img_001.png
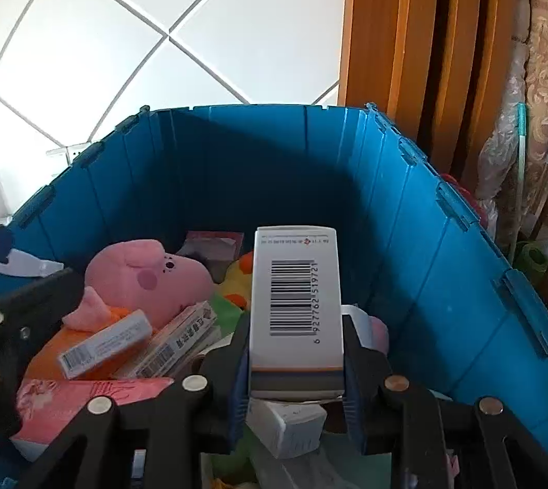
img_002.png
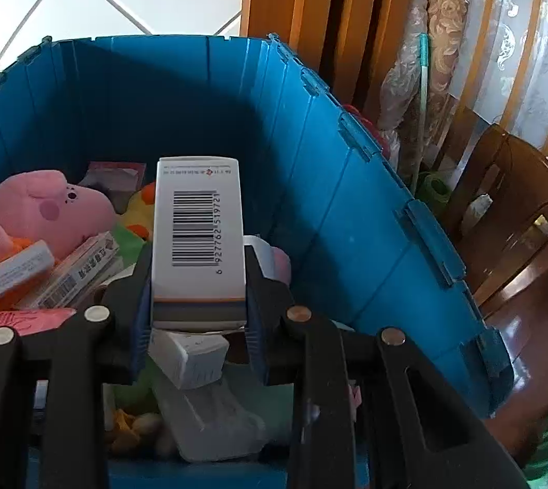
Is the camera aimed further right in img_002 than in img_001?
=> Yes
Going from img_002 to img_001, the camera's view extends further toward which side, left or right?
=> Left
